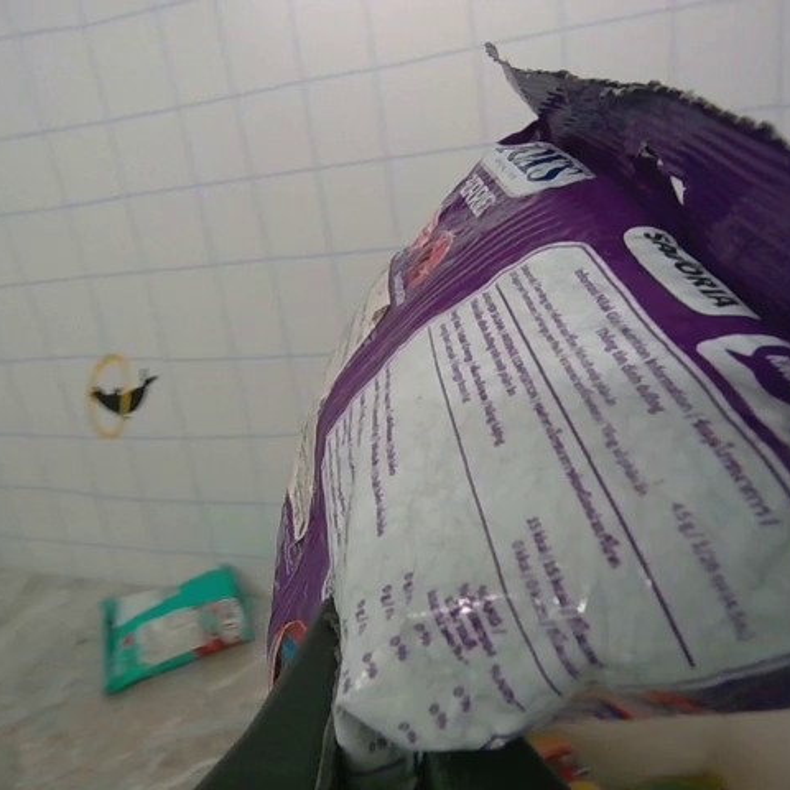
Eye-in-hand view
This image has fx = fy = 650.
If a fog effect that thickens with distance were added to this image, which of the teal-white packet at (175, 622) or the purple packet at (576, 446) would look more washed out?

the teal-white packet

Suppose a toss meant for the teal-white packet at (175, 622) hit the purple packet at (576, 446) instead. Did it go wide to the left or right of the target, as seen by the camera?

right

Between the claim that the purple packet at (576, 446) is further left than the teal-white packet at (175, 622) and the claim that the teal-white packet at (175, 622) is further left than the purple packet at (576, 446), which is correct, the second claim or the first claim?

the second claim

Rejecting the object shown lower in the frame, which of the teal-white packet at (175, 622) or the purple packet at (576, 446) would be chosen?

the purple packet

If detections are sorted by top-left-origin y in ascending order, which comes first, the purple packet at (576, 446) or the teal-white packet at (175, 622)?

the purple packet

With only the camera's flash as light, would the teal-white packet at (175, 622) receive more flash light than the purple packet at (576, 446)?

no

